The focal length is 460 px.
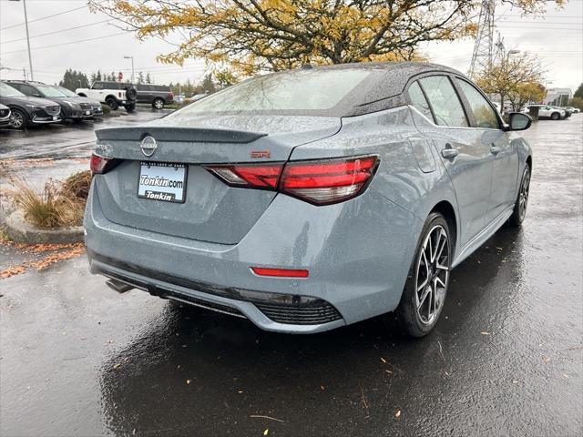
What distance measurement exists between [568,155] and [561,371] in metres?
13.1

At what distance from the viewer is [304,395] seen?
2279 millimetres

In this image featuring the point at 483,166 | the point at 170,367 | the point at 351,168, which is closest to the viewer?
the point at 351,168

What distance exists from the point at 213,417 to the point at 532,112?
49664 millimetres

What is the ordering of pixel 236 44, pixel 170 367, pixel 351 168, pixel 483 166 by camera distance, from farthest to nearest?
pixel 236 44 > pixel 483 166 > pixel 170 367 > pixel 351 168

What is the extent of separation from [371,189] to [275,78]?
1.50 m

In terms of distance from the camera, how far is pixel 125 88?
3394cm

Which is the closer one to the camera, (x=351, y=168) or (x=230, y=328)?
(x=351, y=168)

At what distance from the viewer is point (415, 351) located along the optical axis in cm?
266

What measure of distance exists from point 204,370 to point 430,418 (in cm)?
117

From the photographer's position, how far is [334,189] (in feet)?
6.57

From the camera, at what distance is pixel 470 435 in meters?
2.00

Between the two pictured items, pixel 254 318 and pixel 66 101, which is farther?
pixel 66 101

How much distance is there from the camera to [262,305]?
2.08 meters

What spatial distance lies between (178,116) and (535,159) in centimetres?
1150

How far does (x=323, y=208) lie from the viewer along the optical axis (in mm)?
1988

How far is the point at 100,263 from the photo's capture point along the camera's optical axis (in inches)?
102

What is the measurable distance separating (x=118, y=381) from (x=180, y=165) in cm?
118

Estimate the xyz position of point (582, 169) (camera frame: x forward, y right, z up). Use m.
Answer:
(10.34, 6.49, 1.09)

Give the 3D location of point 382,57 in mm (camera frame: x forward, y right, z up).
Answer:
(8062, 1576, 2796)

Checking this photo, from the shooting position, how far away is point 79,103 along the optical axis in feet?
67.6

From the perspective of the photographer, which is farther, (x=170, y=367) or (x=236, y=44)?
(x=236, y=44)

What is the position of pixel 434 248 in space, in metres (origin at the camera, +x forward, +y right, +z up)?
(2.79, 0.86, -0.18)
